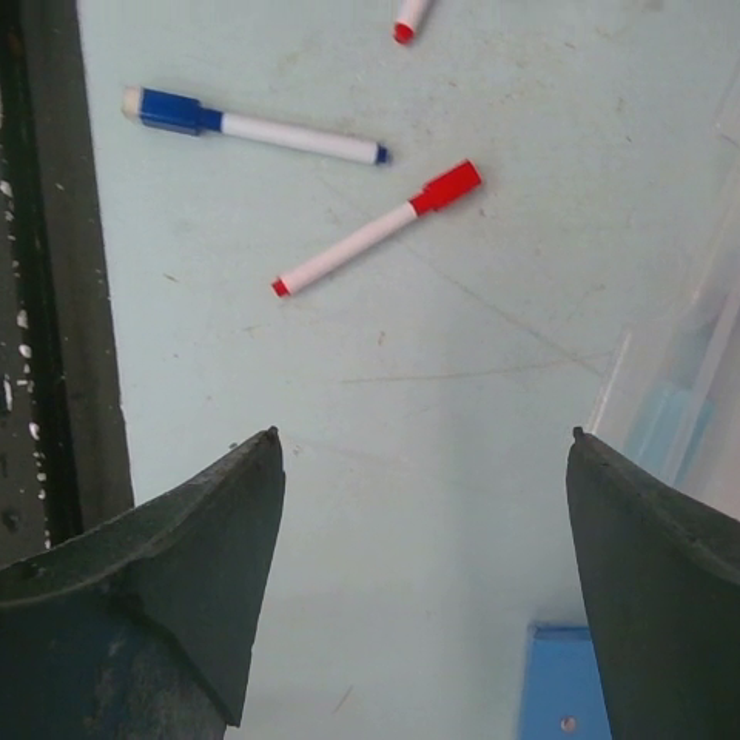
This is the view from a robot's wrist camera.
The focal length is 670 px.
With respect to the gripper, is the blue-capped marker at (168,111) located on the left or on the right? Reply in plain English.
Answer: From what I can see, left.
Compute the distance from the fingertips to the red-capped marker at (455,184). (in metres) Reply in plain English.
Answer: The red-capped marker at (455,184) is 0.181 m away.
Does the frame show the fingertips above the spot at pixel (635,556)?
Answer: Yes.
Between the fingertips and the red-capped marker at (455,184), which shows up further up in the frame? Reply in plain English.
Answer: In the frame, the red-capped marker at (455,184) appears further up.
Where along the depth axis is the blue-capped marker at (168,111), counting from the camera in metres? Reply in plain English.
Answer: 0.275 m, roughly.
